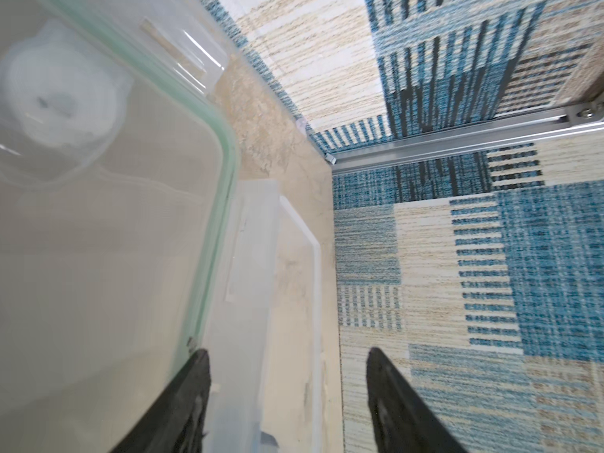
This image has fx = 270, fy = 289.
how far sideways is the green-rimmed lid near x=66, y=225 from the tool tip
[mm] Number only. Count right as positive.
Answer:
-83
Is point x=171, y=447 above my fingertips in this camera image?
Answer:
no
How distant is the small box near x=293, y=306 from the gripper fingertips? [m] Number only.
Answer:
0.188
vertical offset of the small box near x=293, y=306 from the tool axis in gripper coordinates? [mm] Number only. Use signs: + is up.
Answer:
-123
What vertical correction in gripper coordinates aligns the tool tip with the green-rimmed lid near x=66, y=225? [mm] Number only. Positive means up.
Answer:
38
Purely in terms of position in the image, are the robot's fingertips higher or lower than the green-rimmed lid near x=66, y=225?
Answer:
lower
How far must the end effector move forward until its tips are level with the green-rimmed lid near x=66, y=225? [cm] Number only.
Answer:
2.3
